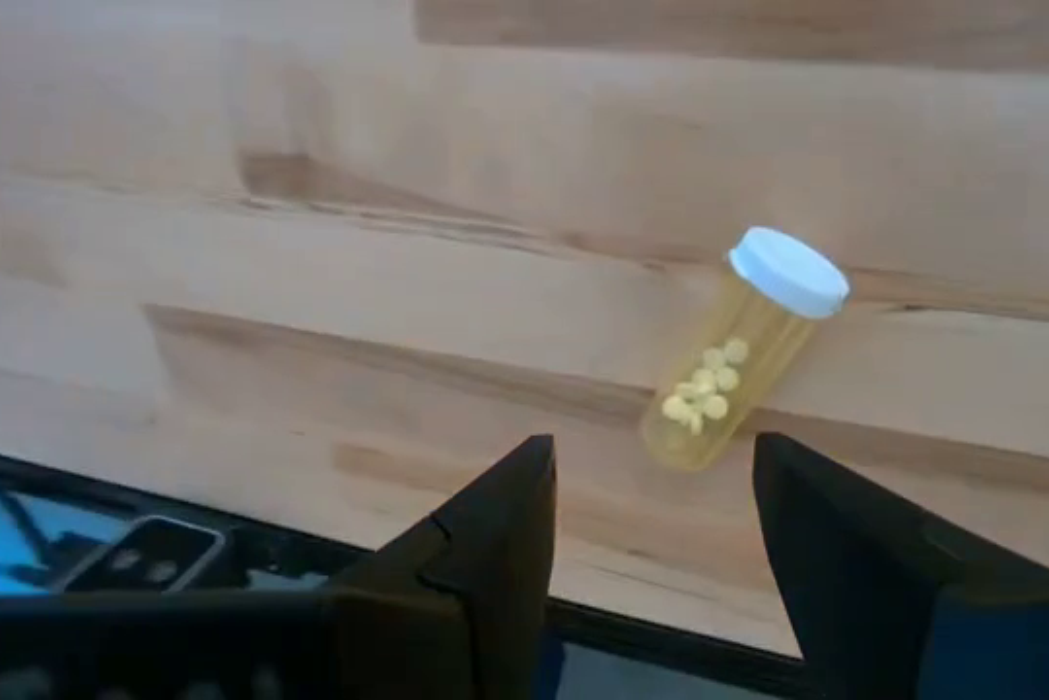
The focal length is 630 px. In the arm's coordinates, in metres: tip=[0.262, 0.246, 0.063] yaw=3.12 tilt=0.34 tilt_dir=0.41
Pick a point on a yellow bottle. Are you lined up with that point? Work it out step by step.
Yellow bottle: pixel (735, 360)
Where the gripper would land: (724, 302)
Error right in the picture ~ 0.005 m
Error up in the picture ~ -0.015 m
Picture right, in the arm's axes = (cos(yaw), sin(yaw)) = (cos(3.12), sin(3.12)) = (-1.000, 0.022)
Picture up, in the arm's axes = (-sin(yaw), cos(yaw)) = (-0.022, -1.000)
Move = error right * picture right + error up * picture up = 0.005 * (-1.000, 0.022) + (-0.015) * (-0.022, -1.000) = (-0.005, 0.015) m
New position = tip + move = (0.262, 0.246) + (-0.005, 0.015) = (0.257, 0.261) m
Distance to move = sqrt((-0.005)**2 + 0.015**2) = 0.016 m
Lined up (within 0.02 m)? 0.016 < 0.02, so yes
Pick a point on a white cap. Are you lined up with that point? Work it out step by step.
White cap: pixel (791, 271)
Where the gripper would land: (724, 302)
Error right in the picture ~ 0.016 m
Error up in the picture ~ 0.017 m
Picture right, in the arm's axes = (cos(yaw), sin(yaw)) = (cos(3.12), sin(3.12)) = (-1.000, 0.022)
Picture up, in the arm's axes = (-sin(yaw), cos(yaw)) = (-0.022, -1.000)
Move = error right * picture right + error up * picture up = 0.016 * (-1.000, 0.022) + 0.017 * (-0.022, -1.000) = (-0.016, -0.017) m
New position = tip + move = (0.262, 0.246) + (-0.016, -0.017) = (0.246, 0.229) m
Distance to move = sqrt((-0.016)**2 + (-0.017)**2) = 0.023 m
Lined up (within 0.02 m)? 0.023 >= 0.02, so no
